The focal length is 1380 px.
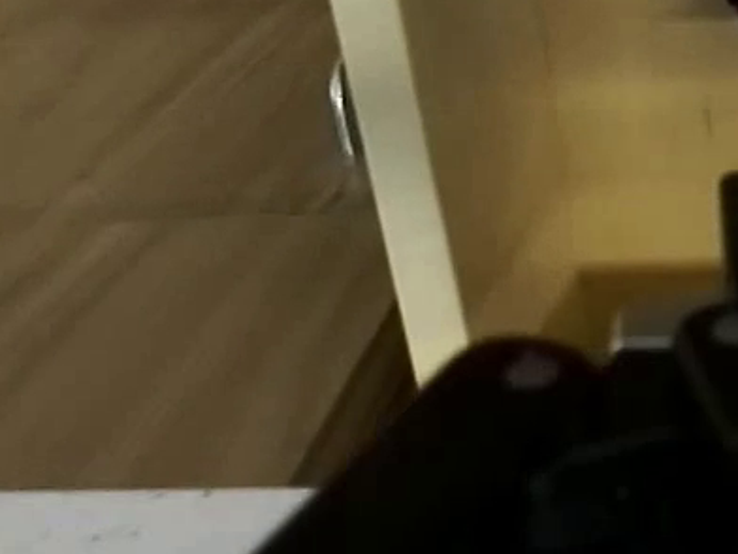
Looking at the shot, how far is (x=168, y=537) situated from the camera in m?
0.267

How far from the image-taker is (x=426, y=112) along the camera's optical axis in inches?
10.31

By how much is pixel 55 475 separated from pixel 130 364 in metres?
0.048

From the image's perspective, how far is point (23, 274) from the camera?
458 millimetres

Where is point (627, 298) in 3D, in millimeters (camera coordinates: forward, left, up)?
(360, -67, -6)

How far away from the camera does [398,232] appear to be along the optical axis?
10.55 inches

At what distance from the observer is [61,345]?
0.410 m

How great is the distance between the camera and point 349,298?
0.397 metres

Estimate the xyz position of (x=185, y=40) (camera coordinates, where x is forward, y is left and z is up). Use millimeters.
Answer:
(636, 79, 105)

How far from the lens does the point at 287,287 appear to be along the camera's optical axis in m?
0.412

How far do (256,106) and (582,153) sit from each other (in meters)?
0.226

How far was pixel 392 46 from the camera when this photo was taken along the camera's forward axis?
0.254m

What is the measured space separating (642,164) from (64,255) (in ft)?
0.660

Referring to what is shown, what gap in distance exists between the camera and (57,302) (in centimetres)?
43.5

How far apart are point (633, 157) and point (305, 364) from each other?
0.100 meters

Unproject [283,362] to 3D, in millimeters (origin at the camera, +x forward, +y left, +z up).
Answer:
(374, 21, -21)

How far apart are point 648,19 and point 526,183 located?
0.164 feet
